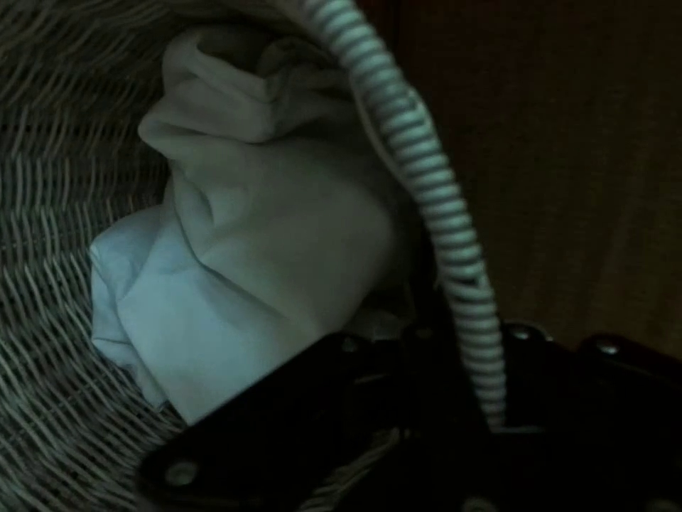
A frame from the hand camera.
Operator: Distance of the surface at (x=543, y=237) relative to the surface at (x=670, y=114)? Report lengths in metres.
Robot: 0.112 m
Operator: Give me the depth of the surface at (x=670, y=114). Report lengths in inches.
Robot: 13.1 in
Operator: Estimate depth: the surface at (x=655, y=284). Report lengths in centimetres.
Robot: 35.8 cm
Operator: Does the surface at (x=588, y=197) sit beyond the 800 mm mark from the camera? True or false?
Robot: false
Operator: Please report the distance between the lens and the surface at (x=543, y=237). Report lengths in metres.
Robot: 0.390 m
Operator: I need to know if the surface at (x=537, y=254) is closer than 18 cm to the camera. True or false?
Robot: false
